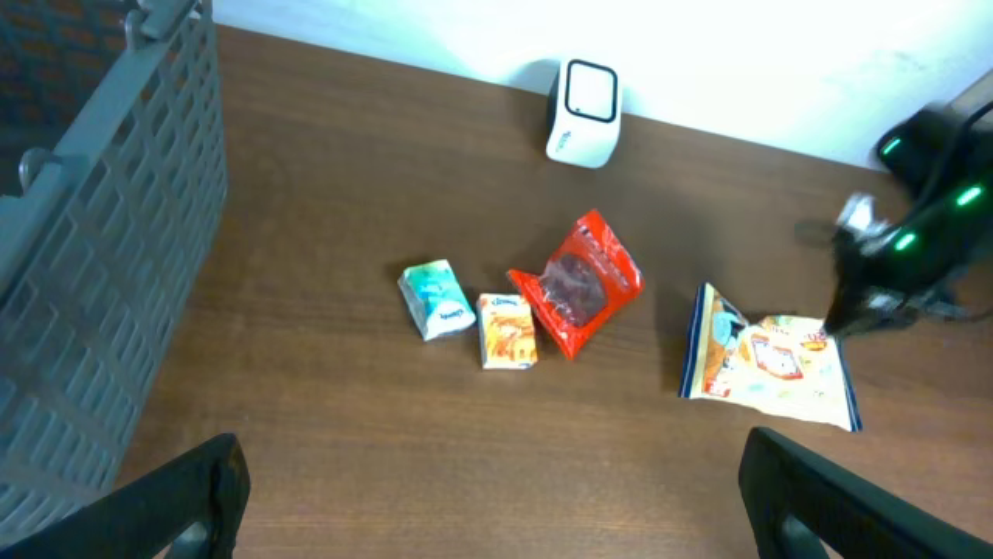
Estimate depth: the red bag located at <587, 284>. (in centimetres)
55.3 centimeters

Quick check: width of the yellow chip bag located at <508, 348> (centimetres)?
5.5 centimeters

Planning a pinch grasp on the white barcode scanner: how wide is it (centimetres)?
9.4 centimeters

